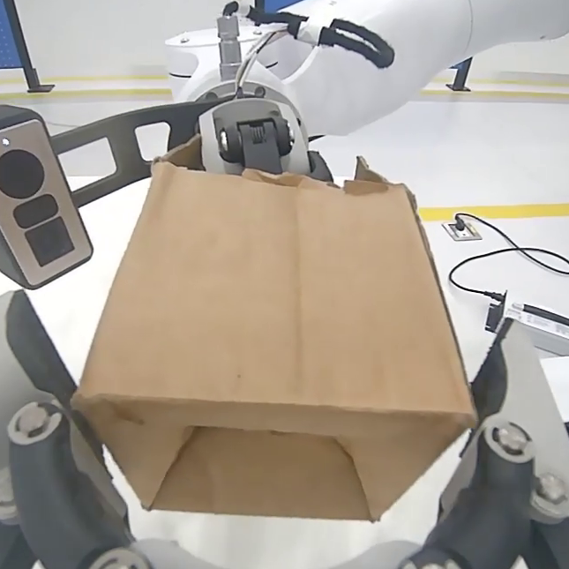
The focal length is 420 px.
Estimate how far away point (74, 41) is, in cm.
250.3
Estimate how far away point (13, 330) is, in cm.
9.0
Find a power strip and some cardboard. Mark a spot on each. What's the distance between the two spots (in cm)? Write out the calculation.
Power strip: pixel (555, 333), depth: about 114.5 cm
Cardboard: pixel (273, 363), depth: about 8.9 cm
Offset across the image: about 76.3 cm
Depth offset = 114.5 - 8.9 = 105.6 cm
Distance = sqrt(offset across the image^2 + depth offset^2) = sqrt(76.3^2 + 105.6^2) = 130.3 cm
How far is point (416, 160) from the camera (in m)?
2.139
